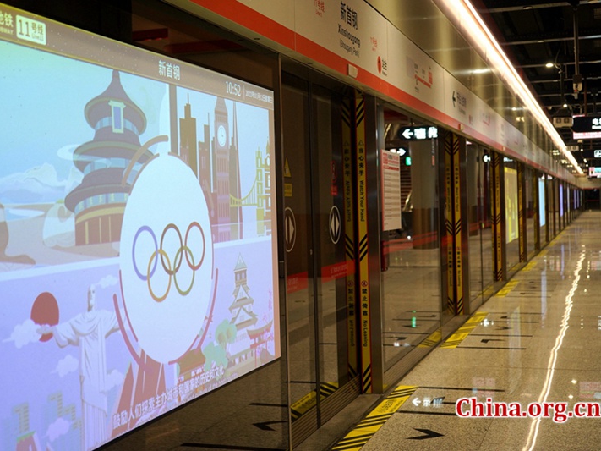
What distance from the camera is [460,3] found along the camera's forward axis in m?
7.10

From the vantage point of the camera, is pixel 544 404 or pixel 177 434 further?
pixel 544 404

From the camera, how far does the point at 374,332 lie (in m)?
5.06

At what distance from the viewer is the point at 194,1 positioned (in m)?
2.64

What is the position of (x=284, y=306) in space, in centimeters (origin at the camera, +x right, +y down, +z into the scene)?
(-8, 41, 355)

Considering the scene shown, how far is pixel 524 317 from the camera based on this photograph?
812 cm

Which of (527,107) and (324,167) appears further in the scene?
(527,107)

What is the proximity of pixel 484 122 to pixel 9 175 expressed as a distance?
27.6 ft

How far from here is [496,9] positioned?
10.5 m

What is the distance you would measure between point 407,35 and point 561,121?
10.8m

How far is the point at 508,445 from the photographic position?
386cm

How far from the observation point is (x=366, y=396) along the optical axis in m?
5.06

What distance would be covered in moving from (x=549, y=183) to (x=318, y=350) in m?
20.6

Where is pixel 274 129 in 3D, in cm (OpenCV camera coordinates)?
(-13, -48, 349)

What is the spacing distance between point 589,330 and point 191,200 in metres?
5.70

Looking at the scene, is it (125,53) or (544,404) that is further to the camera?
(544,404)

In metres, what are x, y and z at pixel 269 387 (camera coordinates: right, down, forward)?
(-0.18, 0.92, 4.00)

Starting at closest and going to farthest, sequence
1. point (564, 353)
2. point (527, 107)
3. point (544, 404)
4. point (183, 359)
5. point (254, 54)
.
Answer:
1. point (183, 359)
2. point (254, 54)
3. point (544, 404)
4. point (564, 353)
5. point (527, 107)

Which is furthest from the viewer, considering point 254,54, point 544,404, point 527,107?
point 527,107

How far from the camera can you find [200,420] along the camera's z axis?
10.7 feet

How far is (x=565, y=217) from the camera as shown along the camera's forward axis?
107 feet

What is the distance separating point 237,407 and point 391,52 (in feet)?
9.65

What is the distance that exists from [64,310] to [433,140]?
6.08 m
